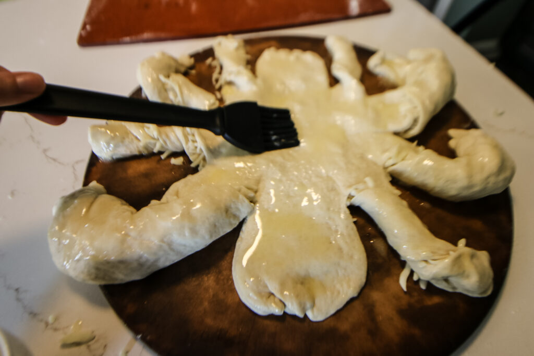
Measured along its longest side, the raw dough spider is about 35.0 cm.
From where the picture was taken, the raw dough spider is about 28.1 cm away.
